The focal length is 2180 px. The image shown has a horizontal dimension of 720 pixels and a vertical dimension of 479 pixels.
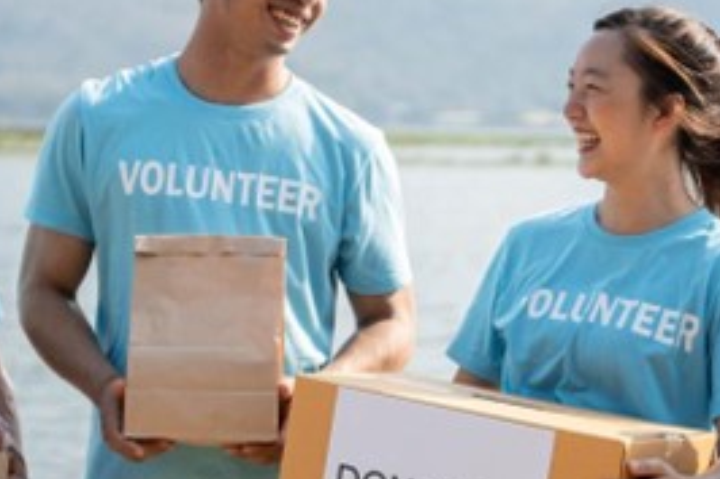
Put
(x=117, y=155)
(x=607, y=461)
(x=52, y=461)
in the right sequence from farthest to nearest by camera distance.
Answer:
(x=52, y=461)
(x=117, y=155)
(x=607, y=461)

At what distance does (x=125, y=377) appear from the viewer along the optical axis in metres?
3.94

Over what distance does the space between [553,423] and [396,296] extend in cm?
79

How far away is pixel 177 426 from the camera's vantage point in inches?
150

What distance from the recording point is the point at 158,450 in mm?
3936

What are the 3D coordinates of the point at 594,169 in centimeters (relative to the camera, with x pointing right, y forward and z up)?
(43, 399, 13)

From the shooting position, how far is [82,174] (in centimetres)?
416

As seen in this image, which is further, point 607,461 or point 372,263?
point 372,263

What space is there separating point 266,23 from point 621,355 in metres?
0.93

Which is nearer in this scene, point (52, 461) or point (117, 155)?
point (117, 155)

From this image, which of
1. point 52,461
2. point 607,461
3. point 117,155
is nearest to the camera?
point 607,461

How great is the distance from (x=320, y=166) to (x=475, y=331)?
0.43 metres

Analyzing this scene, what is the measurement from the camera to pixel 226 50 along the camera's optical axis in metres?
4.16

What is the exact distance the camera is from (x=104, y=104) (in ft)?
13.6

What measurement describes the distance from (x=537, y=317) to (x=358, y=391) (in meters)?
0.44

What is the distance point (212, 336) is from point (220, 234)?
0.87ft

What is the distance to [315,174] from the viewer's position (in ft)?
13.6

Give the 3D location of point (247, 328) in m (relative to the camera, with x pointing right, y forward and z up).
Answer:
(-0.20, 3.82, -0.16)

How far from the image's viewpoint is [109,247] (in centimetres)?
415

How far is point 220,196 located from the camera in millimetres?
4091

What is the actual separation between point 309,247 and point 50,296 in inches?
19.6

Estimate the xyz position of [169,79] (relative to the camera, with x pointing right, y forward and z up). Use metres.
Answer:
(-0.37, 4.19, 0.31)

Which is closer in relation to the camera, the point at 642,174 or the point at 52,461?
the point at 642,174
